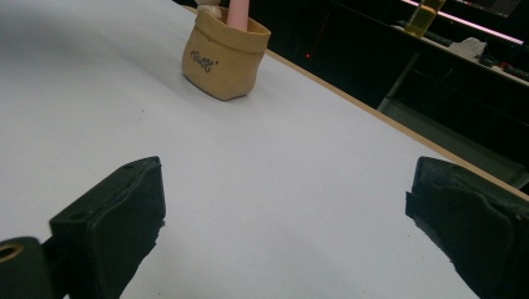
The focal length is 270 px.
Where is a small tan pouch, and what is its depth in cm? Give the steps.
Pixel: (225, 59)
Opposite edges: (187, 41), (258, 66)
Span in pixels = √((258 − 187)² + (66 − 41)²) = 75 px
Actual span ≈ 7.9 cm
Distance from the camera = focal length × actual span / span in pixels = 270 × 7.9 / 75 = 28.4 cm
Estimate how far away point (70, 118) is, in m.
0.198
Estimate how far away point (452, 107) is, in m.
1.451
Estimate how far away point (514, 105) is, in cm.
131.2
